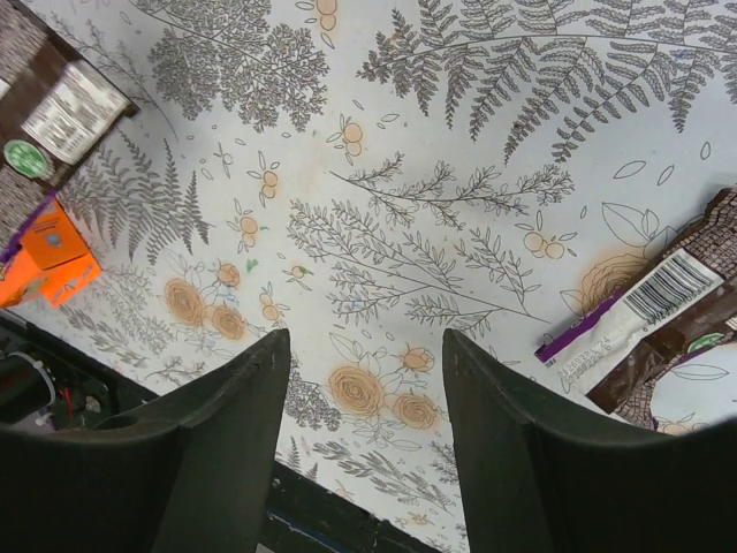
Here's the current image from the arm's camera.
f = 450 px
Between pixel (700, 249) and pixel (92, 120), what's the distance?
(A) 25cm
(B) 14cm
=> A
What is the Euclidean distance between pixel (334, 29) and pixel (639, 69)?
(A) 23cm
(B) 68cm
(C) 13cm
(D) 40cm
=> C
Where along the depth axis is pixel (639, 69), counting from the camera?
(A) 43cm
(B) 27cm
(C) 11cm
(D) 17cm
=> D
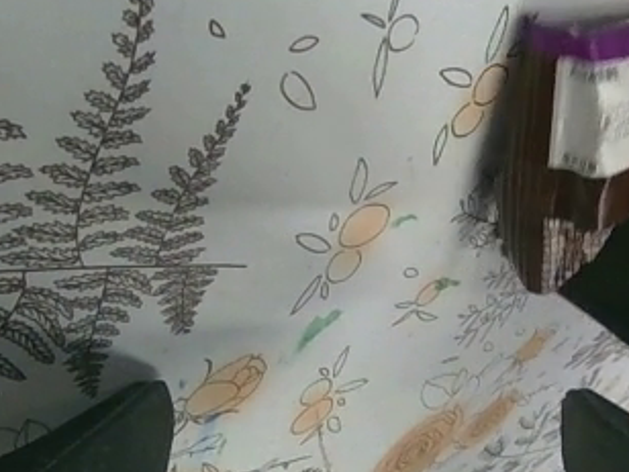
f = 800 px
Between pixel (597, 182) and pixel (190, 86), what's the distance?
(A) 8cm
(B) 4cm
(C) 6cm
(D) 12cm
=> A
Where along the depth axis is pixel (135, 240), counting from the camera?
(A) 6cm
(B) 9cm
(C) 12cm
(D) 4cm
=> C
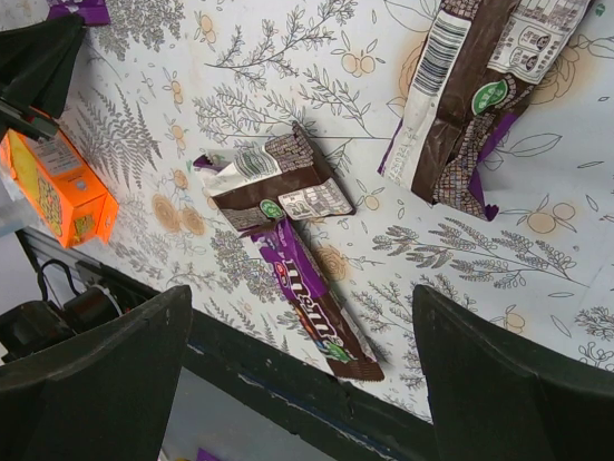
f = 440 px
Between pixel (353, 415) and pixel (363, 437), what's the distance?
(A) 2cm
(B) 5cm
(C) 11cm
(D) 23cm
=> A
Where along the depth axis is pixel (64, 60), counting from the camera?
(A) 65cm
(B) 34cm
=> B
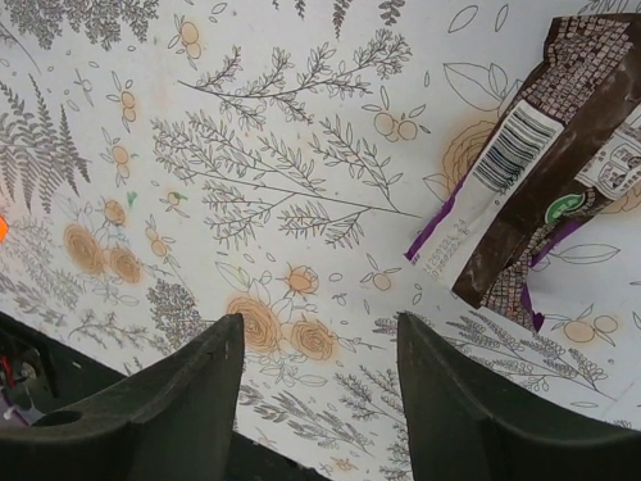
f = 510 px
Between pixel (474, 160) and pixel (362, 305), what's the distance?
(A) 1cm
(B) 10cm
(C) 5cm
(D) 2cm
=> B
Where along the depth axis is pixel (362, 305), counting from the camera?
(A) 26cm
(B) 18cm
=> A
